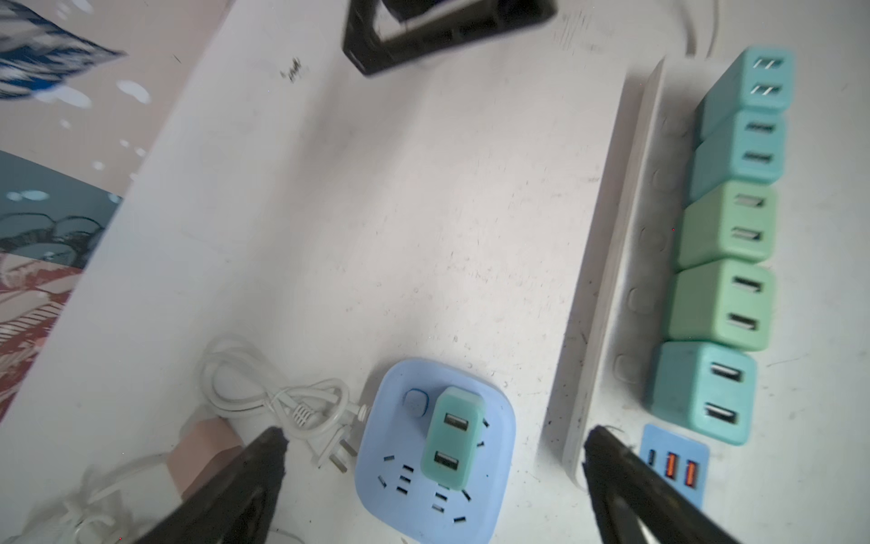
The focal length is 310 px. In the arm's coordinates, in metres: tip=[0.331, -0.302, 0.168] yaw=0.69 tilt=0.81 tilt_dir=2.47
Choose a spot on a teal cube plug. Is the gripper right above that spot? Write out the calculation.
Teal cube plug: at (460, 409)
Spot straight below the gripper: (459, 413)
Offset right in the image ~ 0.001 m
Offset up in the image ~ 0.002 m
Image right, in the arm's axes = (cos(yaw), sin(yaw)) = (cos(0.69), sin(0.69)) = (0.771, 0.637)
Image up, in the arm's axes = (-sin(yaw), cos(yaw)) = (-0.637, 0.771)
Move = offset right * image right + offset up * image up = 0.001 * (0.771, 0.637) + 0.002 * (-0.637, 0.771) = (-0.001, 0.002) m
Goal = tip + move = (0.331, -0.302) + (-0.001, 0.002) = (0.330, -0.300) m
Length of the move = sqrt((-0.001)**2 + 0.002**2) = 0.002 m
Lined up (within 0.02 m)? 0.002 < 0.02, so yes
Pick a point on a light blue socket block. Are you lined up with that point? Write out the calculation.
Light blue socket block: at (415, 382)
Spot straight below the gripper: (459, 413)
Offset right in the image ~ -0.037 m
Offset up in the image ~ 0.014 m
Image right, in the arm's axes = (cos(yaw), sin(yaw)) = (cos(0.69), sin(0.69)) = (0.771, 0.637)
Image up, in the arm's axes = (-sin(yaw), cos(yaw)) = (-0.637, 0.771)
Move = offset right * image right + offset up * image up = -0.037 * (0.771, 0.637) + 0.014 * (-0.637, 0.771) = (-0.037, -0.013) m
Goal = tip + move = (0.331, -0.302) + (-0.037, -0.013) = (0.294, -0.315) m
Length of the move = sqrt((-0.037)**2 + (-0.013)**2) = 0.039 m
Lined up (within 0.02 m)? 0.039 >= 0.02, so no
